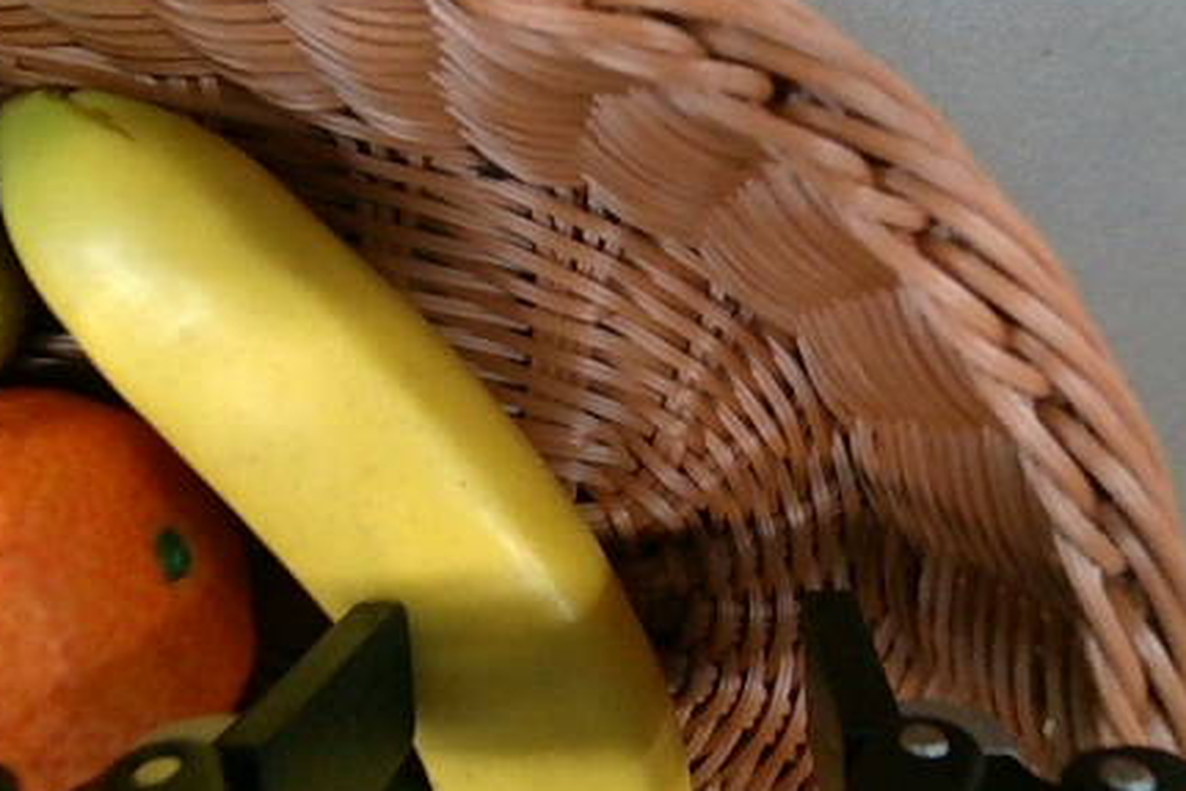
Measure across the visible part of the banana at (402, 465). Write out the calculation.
Real size ≈ 3.5 cm
Opposite edges: (278, 552), (494, 403)
Size in pixels = √((494 − 278)² + (552 − 403)²) = 262 px
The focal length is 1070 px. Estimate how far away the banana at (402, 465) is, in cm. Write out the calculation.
Distance from the camera = focal length × real size ÷ size in pixels = 1070 × 3.5 ÷ 262 = 14.3 cm
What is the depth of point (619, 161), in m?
0.143
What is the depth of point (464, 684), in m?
0.145
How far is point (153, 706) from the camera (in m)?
0.143
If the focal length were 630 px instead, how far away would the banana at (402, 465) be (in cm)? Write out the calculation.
Distance from the camera = focal length × real size ÷ size in pixels = 630 × 3.5 ÷ 262 = 8.4 cm
